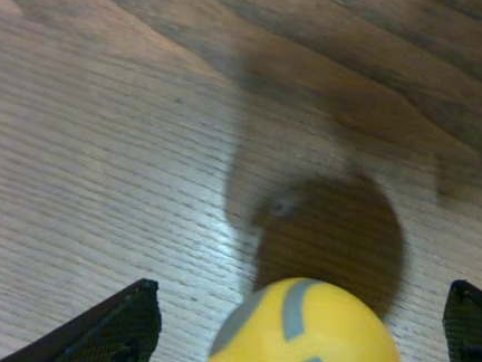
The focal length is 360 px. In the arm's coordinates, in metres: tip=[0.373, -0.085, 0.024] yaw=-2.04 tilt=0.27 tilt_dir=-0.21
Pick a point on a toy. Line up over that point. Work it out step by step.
Toy: at (301, 329)
Where the gripper would land: (292, 299)
Error right in the image ≈ 0.003 m
Error up in the image ≈ -0.004 m
Image right, in the arm's axes = (cos(yaw), sin(yaw)) = (cos(-2.04), sin(-2.04)) = (-0.452, -0.892)
Image up, in the arm's axes = (-sin(yaw), cos(yaw)) = (0.892, -0.452)
Move = error right × image right + error up × image up = 0.003 × (-0.452, -0.892) + (-0.004) × (0.892, -0.452) = (-0.005, -0.001) m
Goal = tip + move = (0.373, -0.085) + (-0.005, -0.001) = (0.368, -0.086) m
Distance to move = √((-0.005)² + (-0.001)²) = 0.005 m
Lined up to begin with (within 0.02 m)? 0.005 < 0.02, so yes
